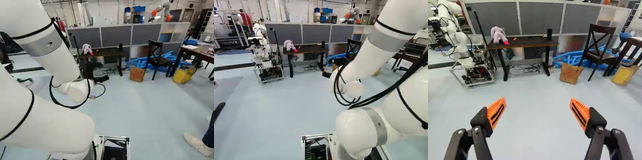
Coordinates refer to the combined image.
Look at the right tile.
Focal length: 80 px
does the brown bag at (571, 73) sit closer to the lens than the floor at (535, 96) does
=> No.
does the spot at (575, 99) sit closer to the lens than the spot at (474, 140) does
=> No.
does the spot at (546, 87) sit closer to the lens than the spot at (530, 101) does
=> No.
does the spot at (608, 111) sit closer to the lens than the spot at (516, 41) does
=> Yes.
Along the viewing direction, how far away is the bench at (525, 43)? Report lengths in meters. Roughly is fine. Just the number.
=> 1.3
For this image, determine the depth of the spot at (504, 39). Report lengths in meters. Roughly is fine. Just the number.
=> 1.2
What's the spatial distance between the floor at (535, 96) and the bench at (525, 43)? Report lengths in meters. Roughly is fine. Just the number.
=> 0.9
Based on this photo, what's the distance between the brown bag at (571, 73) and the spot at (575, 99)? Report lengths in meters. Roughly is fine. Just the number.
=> 0.5
